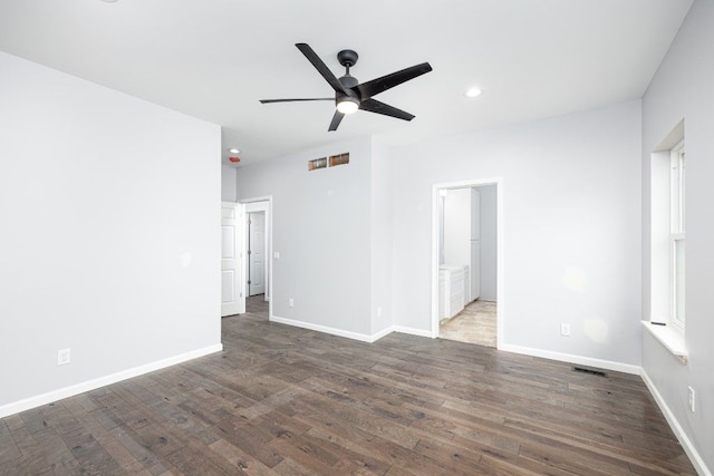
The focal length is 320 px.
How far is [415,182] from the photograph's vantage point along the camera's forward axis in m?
4.53

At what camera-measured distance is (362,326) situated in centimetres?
428

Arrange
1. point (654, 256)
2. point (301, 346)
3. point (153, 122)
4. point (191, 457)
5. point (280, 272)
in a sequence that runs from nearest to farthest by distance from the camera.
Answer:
point (191, 457) < point (654, 256) < point (153, 122) < point (301, 346) < point (280, 272)

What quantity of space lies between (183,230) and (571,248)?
4.32 metres

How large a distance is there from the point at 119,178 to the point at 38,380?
1822 millimetres

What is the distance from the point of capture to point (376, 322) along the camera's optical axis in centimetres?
434

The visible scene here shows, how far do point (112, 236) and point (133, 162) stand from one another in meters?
0.76

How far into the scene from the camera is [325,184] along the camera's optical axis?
4.68 meters

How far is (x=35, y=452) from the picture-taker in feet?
6.65

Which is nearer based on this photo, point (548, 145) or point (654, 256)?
point (654, 256)

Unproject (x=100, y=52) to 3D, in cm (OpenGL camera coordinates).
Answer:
(-195, 141, -240)

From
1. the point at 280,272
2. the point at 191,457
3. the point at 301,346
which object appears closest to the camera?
the point at 191,457

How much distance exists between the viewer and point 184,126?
11.6 ft

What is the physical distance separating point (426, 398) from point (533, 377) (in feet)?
3.97

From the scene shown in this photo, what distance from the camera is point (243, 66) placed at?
8.42 feet

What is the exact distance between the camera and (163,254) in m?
3.37

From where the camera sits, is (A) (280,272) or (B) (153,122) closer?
(B) (153,122)

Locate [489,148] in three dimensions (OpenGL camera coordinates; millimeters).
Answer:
(1653, 1116, -3943)

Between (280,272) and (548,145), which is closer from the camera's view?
(548,145)

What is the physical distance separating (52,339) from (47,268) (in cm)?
60

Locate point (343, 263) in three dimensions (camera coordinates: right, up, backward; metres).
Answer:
(-0.20, -0.36, -4.47)

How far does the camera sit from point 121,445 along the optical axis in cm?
210

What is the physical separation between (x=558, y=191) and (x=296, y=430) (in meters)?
3.55
